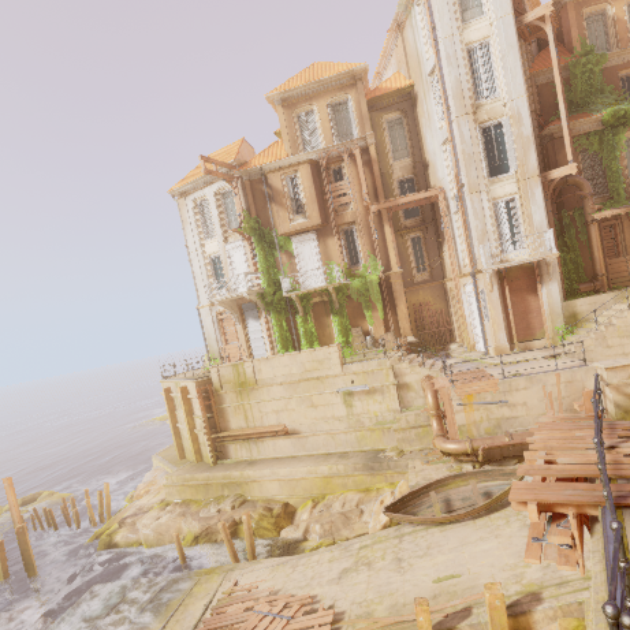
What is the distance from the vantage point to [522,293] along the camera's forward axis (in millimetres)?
22485

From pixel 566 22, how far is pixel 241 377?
2746cm

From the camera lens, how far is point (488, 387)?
1733cm

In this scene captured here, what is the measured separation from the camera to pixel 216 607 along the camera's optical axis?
15.3 meters

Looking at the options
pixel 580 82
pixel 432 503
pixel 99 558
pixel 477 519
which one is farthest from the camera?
pixel 580 82

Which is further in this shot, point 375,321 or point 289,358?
point 375,321

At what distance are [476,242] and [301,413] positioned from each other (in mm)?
12925

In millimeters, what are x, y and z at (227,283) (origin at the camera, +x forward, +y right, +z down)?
(28209, -5570, -1872)

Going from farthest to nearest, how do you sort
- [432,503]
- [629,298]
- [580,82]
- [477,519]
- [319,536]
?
[580,82] → [629,298] → [319,536] → [432,503] → [477,519]

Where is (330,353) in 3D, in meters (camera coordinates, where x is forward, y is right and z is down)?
(22.79, 0.79, 2.10)

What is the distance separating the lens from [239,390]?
24.9 metres

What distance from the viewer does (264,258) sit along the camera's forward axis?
2891 centimetres

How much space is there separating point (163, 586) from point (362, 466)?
10.2 m

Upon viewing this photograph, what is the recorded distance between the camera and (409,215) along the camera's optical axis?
2941 cm

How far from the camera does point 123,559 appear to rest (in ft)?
73.6

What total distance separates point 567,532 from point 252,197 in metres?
26.7

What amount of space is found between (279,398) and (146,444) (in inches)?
1452

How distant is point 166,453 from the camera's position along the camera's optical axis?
107 feet

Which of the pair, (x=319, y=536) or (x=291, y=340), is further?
(x=291, y=340)

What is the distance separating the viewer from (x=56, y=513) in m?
32.3

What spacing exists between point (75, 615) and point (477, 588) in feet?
54.7

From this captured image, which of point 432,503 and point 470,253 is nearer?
point 432,503

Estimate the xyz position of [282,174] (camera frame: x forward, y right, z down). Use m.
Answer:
(28.48, -2.06, -8.74)
